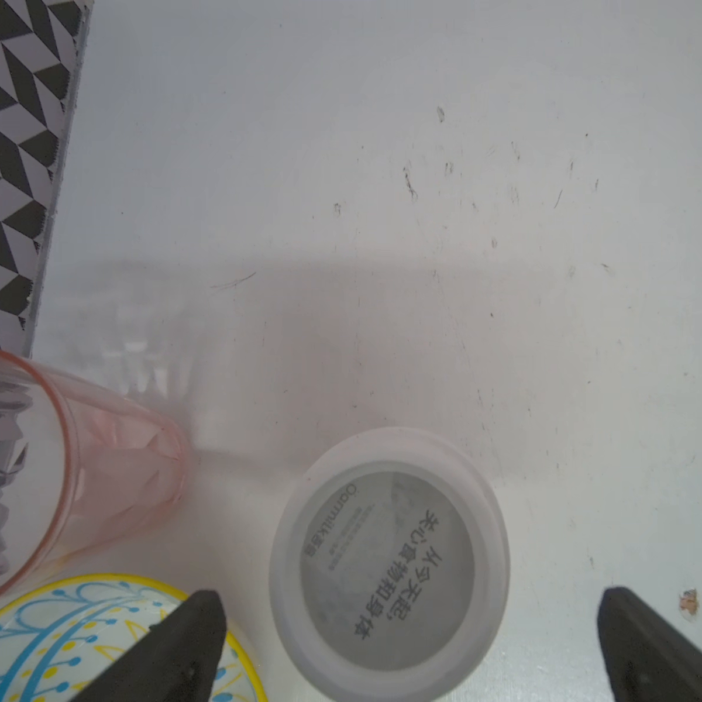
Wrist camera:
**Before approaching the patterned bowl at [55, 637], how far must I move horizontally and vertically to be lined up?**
Shift 12.8 centimetres left and 6.4 centimetres down.

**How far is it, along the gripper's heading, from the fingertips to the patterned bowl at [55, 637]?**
About 2.9 centimetres along the axis.

